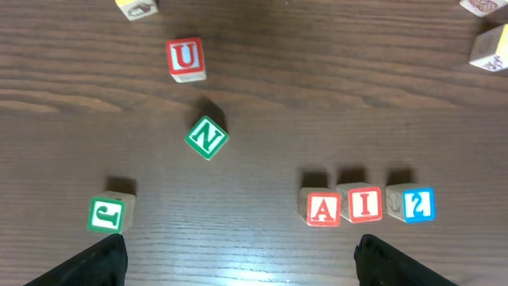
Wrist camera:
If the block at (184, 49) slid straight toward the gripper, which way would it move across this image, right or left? right
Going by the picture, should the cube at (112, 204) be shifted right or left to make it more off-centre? left
